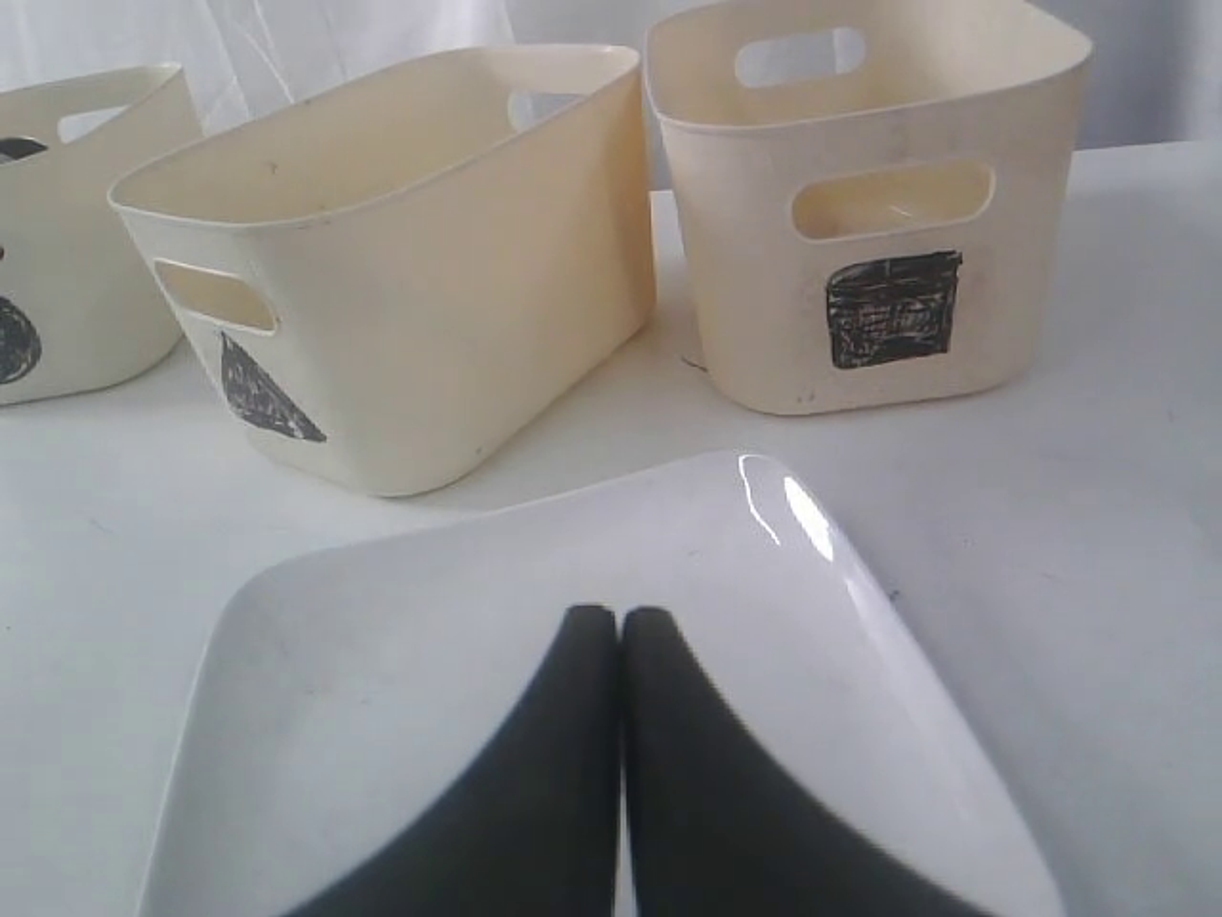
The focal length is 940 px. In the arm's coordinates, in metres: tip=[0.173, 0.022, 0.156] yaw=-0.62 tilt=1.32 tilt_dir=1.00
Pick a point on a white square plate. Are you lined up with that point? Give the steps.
White square plate: at (384, 652)
Where the gripper would land if lowered vertically: below the picture
Error right in the picture: about -0.118 m
Error up in the picture: about 0.172 m
Picture right, in the arm's axes = (cos(yaw), sin(yaw)) = (cos(-0.62), sin(-0.62)) = (0.814, -0.581)
Picture up, in the arm's axes = (-sin(yaw), cos(yaw)) = (0.581, 0.814)
Move = error right * picture right + error up * picture up = -0.118 * (0.814, -0.581) + 0.172 * (0.581, 0.814) = (0.004, 0.209) m
Goal = tip + move = (0.173, 0.022) + (0.004, 0.209) = (0.177, 0.231) m
Length of the move = sqrt(0.004^2 + 0.209^2) = 0.209 m
Lined up (within 0.02 m)? 0.209 >= 0.02, so no
